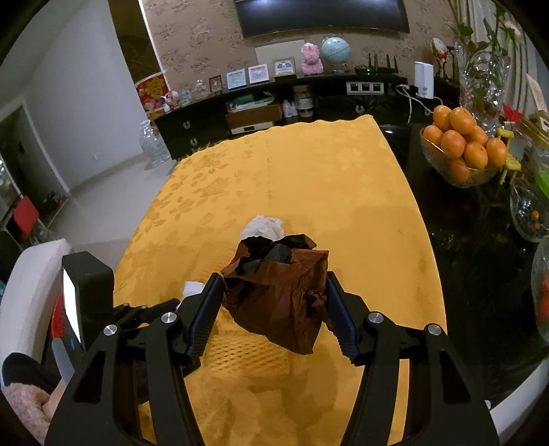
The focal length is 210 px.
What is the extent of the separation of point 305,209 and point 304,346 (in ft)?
0.750

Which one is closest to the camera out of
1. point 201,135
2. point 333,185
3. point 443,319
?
point 443,319

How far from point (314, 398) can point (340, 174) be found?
33.9 centimetres

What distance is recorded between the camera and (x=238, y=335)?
7.98 inches

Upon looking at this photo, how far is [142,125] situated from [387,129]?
191.7 cm

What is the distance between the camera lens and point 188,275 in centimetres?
27.2

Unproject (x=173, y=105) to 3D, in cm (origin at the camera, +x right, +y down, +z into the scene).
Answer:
(-71.7, -87.1, 122.9)

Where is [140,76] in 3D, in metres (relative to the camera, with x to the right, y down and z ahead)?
(-1.183, -1.329, 1.246)

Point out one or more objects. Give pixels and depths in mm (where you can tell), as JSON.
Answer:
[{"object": "tissue", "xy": [263, 226], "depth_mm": 242}, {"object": "crystal vase", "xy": [480, 82]}, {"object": "crumpled brown paper bag", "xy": [281, 295], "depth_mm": 102}, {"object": "black sideboard", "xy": [275, 106], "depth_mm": 1195}]

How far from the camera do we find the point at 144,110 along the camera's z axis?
4.953 feet

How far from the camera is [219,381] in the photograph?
6.61 inches

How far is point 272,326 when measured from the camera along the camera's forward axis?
10.6 centimetres

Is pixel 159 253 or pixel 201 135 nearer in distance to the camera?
pixel 159 253

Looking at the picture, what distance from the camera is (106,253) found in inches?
39.58

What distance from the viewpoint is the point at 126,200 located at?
1395mm

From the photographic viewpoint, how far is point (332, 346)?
0.175 metres

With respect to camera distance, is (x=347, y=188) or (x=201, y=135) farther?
(x=201, y=135)

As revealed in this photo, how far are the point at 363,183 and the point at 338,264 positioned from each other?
0.163 meters
